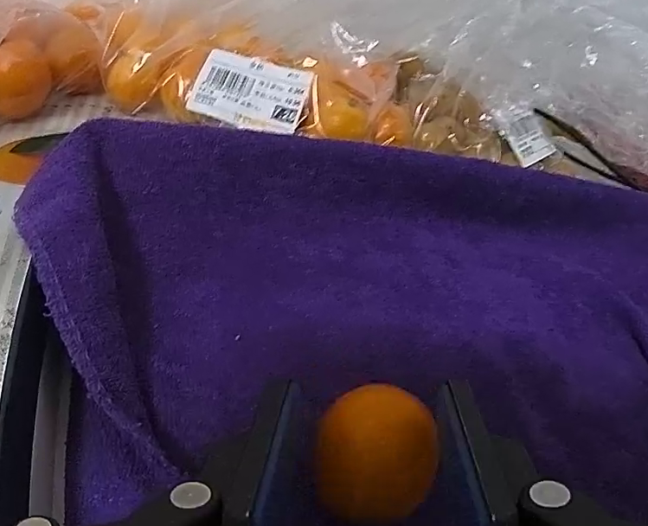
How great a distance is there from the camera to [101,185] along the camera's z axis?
0.554 ft

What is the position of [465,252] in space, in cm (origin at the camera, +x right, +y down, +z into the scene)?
(6.3, -0.5, 23.2)

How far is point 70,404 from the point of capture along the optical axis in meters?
0.125

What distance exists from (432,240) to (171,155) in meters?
0.116

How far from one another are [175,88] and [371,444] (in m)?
0.208

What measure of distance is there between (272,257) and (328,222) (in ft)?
0.098

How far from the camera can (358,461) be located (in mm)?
110

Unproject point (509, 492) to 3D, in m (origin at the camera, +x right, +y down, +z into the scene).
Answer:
(0.028, 0.036, 0.074)

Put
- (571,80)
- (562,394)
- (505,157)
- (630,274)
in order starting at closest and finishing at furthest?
(562,394) → (630,274) → (505,157) → (571,80)

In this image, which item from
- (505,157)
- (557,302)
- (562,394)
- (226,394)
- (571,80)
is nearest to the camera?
(226,394)

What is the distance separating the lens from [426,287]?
209mm

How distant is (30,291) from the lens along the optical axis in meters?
0.124

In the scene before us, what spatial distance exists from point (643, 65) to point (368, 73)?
255 millimetres

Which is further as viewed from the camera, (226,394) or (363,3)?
(363,3)

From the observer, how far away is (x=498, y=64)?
0.304 m

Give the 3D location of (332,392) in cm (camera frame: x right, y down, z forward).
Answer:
(0.2, 4.0, 16.3)

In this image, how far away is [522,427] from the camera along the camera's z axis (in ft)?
0.547

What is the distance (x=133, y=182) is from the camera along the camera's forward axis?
0.182 meters

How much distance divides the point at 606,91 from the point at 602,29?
50mm

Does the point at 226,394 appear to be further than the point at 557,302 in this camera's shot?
No

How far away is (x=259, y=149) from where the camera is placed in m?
0.200

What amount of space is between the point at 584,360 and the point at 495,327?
4.2 centimetres

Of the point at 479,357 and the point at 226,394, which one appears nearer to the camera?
the point at 226,394
